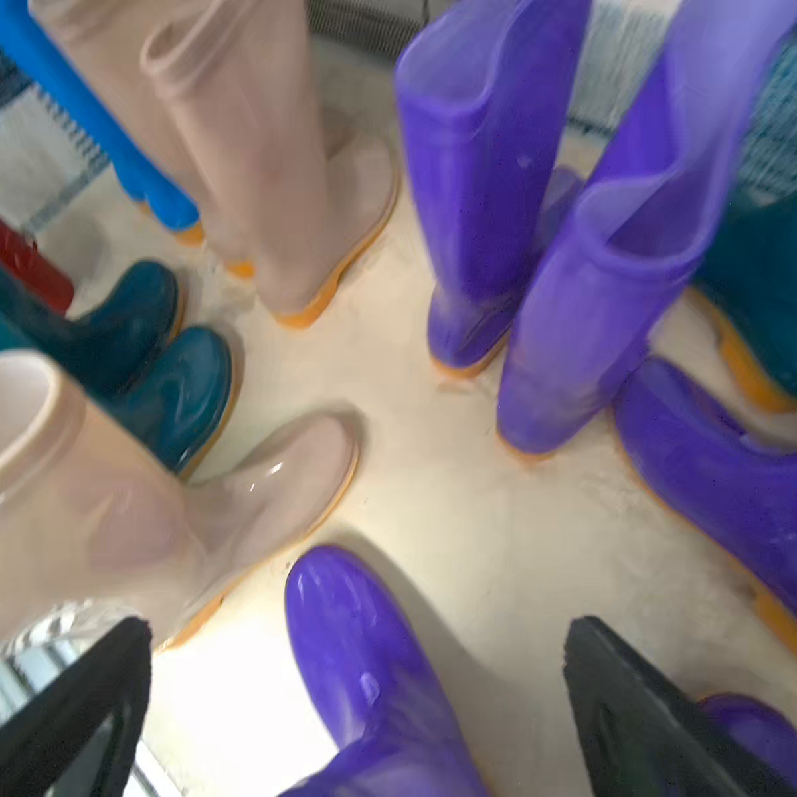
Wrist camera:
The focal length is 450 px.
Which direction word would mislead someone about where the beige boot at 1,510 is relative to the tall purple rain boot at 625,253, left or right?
right

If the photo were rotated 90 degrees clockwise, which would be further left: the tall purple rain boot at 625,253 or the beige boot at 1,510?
the beige boot

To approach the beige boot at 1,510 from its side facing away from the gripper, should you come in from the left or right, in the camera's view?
left

